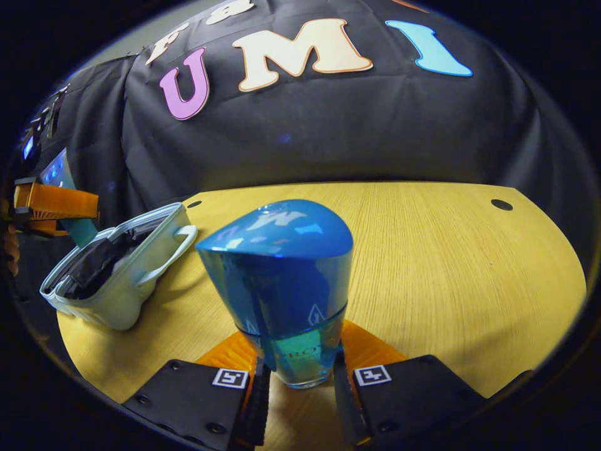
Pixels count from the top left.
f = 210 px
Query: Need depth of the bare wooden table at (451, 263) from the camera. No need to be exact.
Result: around 19 centimeters
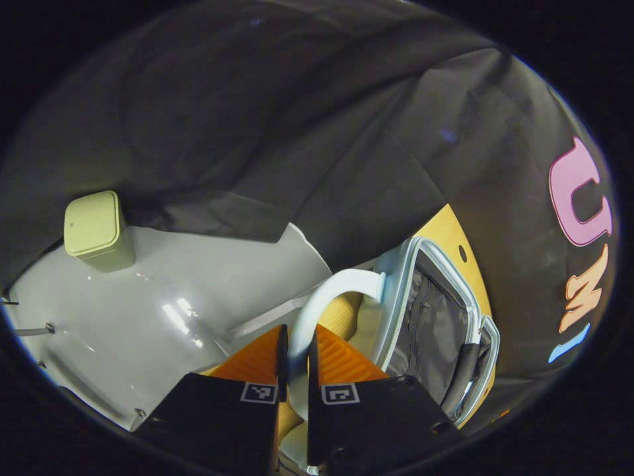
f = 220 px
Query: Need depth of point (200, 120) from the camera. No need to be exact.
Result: around 34 centimeters
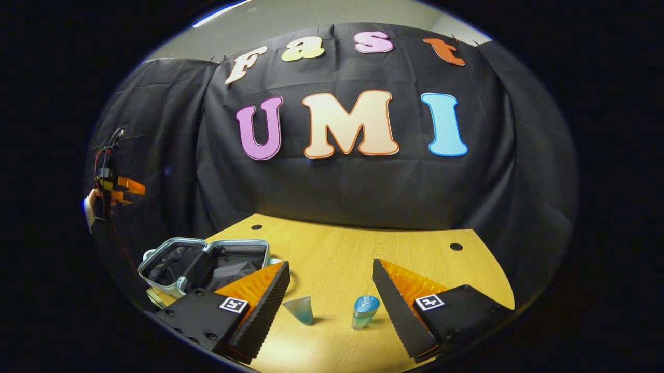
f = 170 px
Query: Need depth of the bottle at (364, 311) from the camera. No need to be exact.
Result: around 20 centimeters
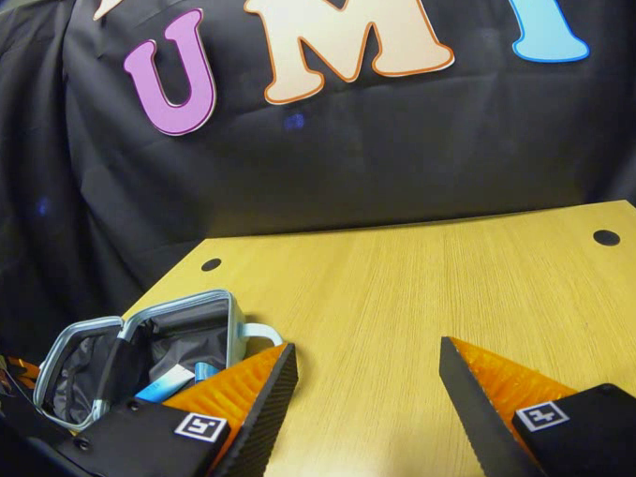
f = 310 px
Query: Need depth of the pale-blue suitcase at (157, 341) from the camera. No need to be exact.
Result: around 47 centimeters
